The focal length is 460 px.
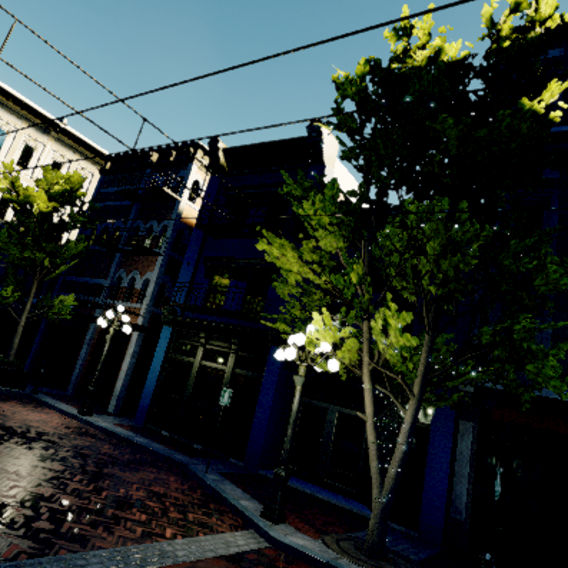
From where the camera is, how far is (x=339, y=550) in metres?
8.37

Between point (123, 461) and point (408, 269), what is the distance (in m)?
7.81

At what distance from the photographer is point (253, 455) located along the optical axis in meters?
13.8

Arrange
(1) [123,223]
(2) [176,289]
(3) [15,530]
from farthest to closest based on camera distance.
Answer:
1. (1) [123,223]
2. (2) [176,289]
3. (3) [15,530]

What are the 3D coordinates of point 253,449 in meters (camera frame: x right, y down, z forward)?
(-0.93, 4.69, 13.81)

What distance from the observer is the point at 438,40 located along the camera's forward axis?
9.43 meters

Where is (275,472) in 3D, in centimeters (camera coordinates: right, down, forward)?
(-21, 352, 917)

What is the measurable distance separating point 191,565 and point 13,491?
3.02 meters

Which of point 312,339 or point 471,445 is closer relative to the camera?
point 312,339

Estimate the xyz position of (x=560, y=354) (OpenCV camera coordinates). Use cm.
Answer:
(404, 98, 723)

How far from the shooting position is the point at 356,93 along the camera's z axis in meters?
8.40

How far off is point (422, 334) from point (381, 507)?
3.77 m

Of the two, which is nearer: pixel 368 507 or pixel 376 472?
pixel 376 472

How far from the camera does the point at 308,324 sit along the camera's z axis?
35.3ft

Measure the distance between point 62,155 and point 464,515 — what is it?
83.7 feet

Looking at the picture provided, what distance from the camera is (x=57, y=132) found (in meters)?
24.8

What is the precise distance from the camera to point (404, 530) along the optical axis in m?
11.3

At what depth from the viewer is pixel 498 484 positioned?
6.93 meters

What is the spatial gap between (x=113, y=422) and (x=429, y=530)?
9.80 metres

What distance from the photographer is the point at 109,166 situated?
79.5 feet

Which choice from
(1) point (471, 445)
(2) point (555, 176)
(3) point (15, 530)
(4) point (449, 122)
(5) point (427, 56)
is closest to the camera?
(3) point (15, 530)

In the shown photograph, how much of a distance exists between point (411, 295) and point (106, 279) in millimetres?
15778

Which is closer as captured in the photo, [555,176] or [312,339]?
[312,339]
